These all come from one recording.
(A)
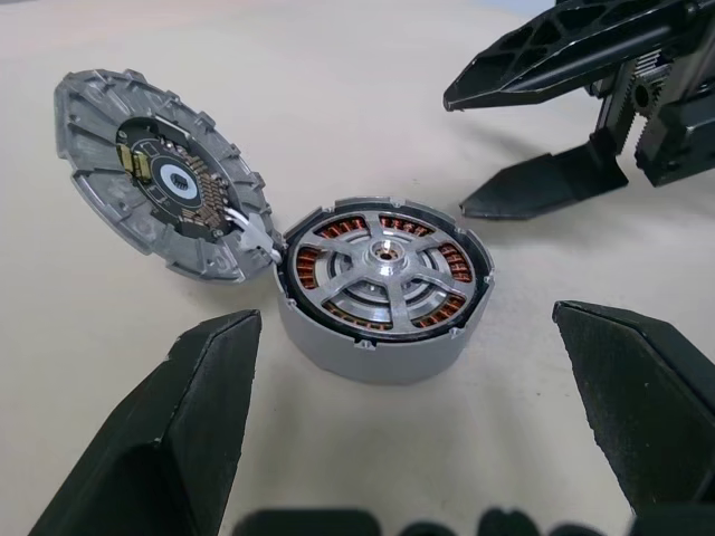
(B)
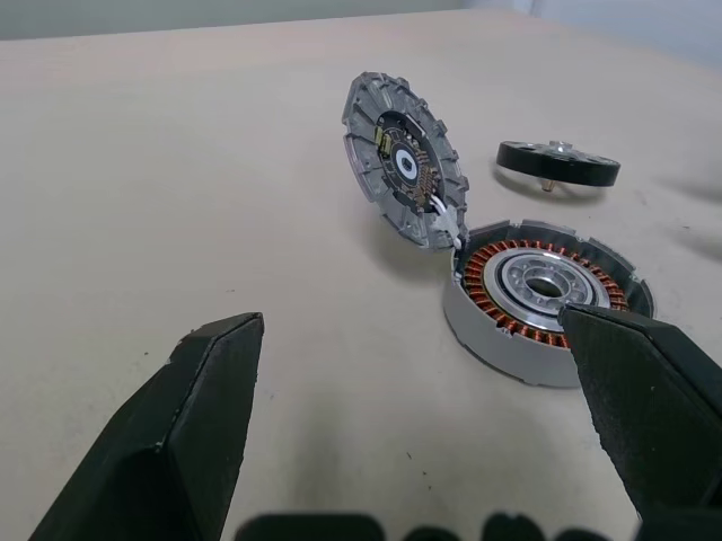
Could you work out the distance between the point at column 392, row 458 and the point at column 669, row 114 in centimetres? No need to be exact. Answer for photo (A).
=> About 15 centimetres
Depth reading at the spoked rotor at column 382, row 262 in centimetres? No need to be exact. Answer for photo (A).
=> About 18 centimetres
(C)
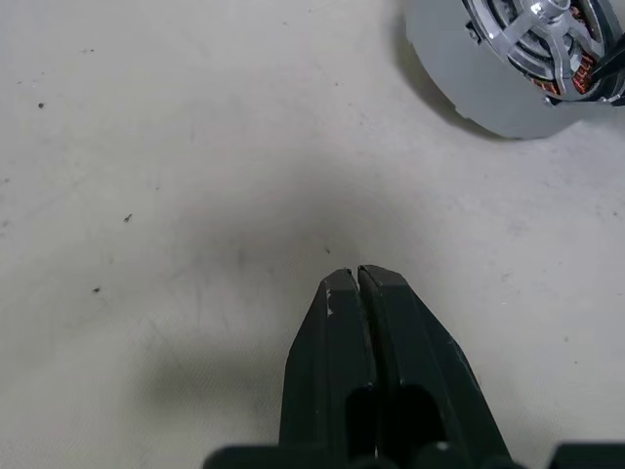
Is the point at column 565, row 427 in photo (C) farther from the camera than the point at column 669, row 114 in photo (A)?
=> Nope
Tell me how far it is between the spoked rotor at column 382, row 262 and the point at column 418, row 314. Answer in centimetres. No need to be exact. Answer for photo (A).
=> About 3 centimetres
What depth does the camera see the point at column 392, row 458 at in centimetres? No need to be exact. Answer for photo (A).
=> About 15 centimetres
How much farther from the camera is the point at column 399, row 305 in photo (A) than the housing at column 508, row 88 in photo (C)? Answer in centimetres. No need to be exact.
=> 4 centimetres
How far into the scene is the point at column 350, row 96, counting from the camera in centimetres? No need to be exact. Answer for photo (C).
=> About 15 centimetres
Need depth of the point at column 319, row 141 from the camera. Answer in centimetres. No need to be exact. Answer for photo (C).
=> About 14 centimetres
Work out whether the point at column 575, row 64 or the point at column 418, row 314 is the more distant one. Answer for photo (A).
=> The point at column 418, row 314
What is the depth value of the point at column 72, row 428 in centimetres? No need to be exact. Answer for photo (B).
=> About 16 centimetres
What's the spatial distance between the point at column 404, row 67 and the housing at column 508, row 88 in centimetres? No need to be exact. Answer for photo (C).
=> About 4 centimetres
